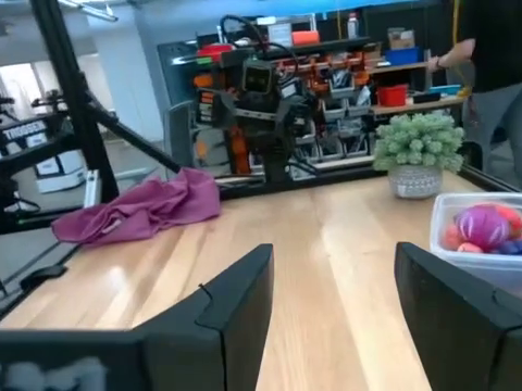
width across the small pink ball seen at [480, 222]:
4.8 centimeters
